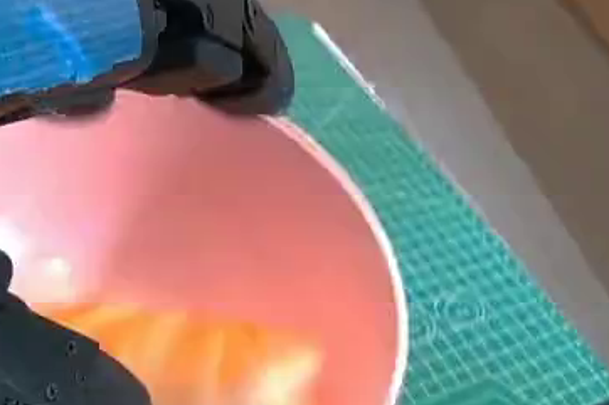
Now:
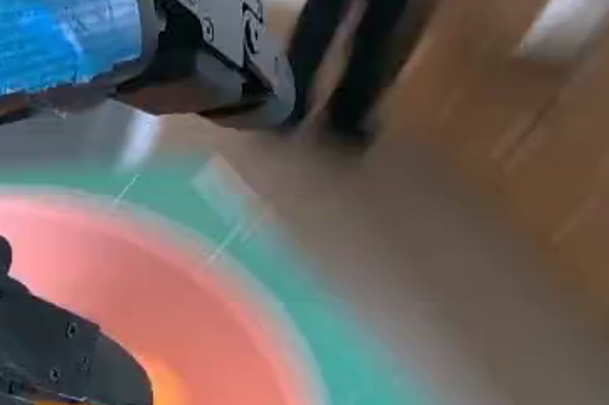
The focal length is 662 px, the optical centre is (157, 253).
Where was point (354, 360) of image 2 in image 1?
[462, 241]
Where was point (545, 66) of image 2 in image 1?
out of view
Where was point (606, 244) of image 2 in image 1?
out of view
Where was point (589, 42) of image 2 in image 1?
out of view
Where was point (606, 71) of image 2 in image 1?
out of view
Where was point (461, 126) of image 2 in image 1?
out of view
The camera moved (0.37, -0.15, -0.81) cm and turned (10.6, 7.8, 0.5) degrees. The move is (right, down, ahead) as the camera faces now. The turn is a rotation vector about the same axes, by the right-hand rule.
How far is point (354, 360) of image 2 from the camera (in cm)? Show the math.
Match in image 1: (462, 241)
Lens distortion: small
Without the rotation = (462, 241) rotated by (-10.6, -7.8, -0.5) degrees = (362, 360)
Parallax in x = 362 - 354 = 8 px, too small to triangulate
Depth ≈ 40.5 cm
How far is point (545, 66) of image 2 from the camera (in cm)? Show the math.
Match in image 1: out of view, so can't triangulate
Depth ≈ 190.3 cm
